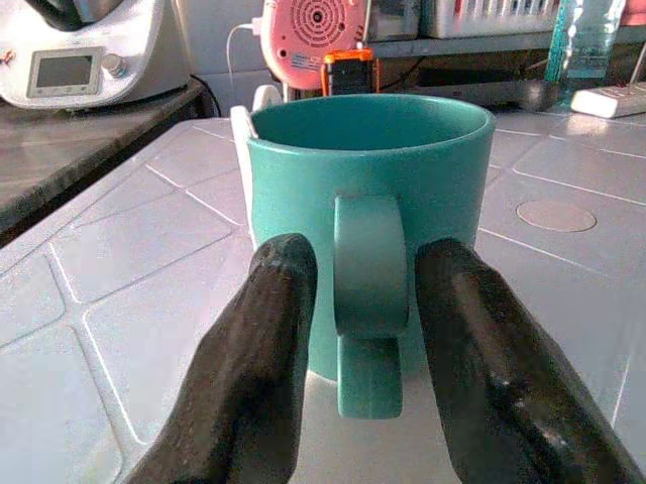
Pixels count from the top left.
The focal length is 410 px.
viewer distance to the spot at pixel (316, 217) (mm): 115
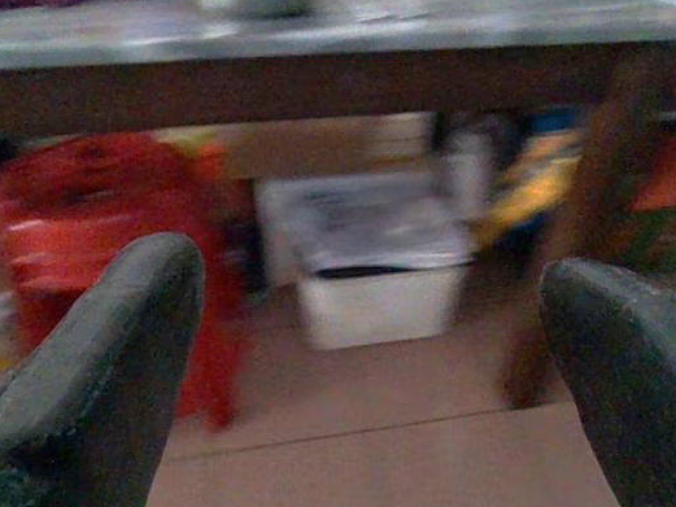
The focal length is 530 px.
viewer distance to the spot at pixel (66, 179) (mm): 819
